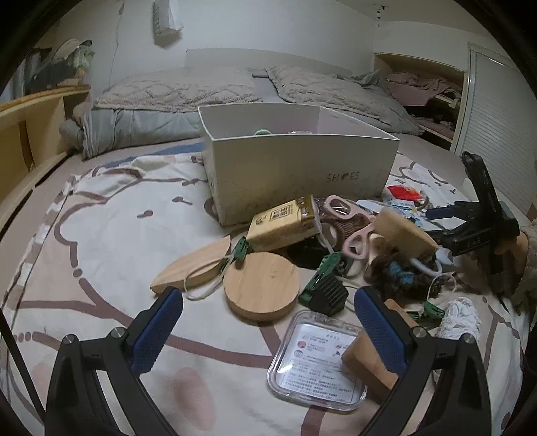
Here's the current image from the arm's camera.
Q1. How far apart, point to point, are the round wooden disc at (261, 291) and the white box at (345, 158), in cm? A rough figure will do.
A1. roughly 21 centimetres

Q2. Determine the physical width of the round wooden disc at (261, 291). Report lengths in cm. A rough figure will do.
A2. 6 centimetres or so.

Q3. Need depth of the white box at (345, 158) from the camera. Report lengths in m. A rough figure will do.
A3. 0.26 metres.

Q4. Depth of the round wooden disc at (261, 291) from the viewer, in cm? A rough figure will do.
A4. It's roughly 16 centimetres from the lens.

